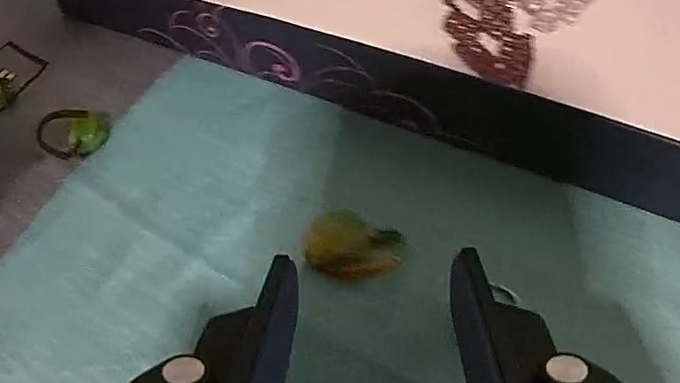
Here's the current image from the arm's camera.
1. the yellow-green pendant at column 351, row 246, width
I need it in centimeters.
1.8 centimetres
2. Longest visible extent of the yellow-green pendant at column 351, row 246? I need it in centimeters.
2.5 centimetres
